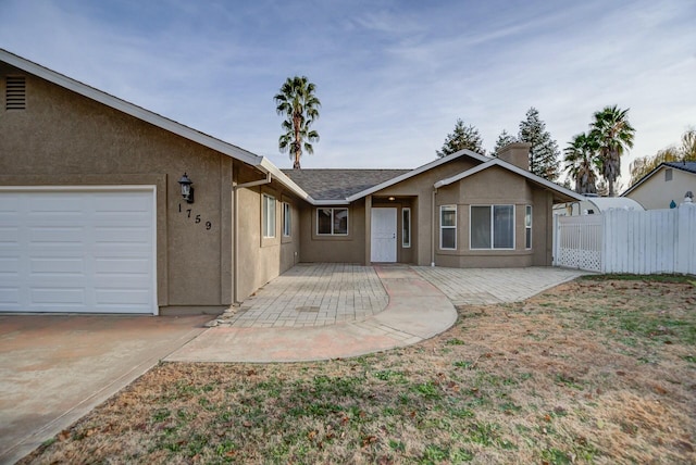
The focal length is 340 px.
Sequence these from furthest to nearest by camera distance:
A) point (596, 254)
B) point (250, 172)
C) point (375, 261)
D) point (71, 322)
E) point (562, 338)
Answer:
point (375, 261)
point (596, 254)
point (250, 172)
point (71, 322)
point (562, 338)

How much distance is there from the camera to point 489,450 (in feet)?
7.65

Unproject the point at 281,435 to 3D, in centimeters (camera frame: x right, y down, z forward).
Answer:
(-49, 149, 253)

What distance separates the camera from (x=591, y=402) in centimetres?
298

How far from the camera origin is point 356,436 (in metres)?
2.51

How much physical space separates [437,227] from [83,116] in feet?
35.8

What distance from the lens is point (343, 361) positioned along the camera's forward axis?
4.00 m

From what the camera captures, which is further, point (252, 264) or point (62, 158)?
point (252, 264)

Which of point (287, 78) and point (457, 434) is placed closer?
point (457, 434)

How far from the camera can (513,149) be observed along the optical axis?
14.0 metres

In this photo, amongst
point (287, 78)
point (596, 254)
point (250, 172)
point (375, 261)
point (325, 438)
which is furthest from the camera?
point (287, 78)

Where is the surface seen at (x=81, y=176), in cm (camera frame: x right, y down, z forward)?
(-475, -100, 612)

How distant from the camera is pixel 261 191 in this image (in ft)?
28.1

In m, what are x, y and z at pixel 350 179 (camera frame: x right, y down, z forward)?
(0.13, -2.54, 16.56)

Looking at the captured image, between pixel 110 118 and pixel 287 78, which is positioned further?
pixel 287 78

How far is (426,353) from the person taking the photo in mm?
4211

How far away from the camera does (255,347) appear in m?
4.47

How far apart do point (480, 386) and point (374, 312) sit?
299 cm

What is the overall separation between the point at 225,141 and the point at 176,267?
2447mm

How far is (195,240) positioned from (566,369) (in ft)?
19.2

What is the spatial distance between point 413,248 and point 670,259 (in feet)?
26.1

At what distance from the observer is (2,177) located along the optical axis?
6.11 m

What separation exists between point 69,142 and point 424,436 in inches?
286
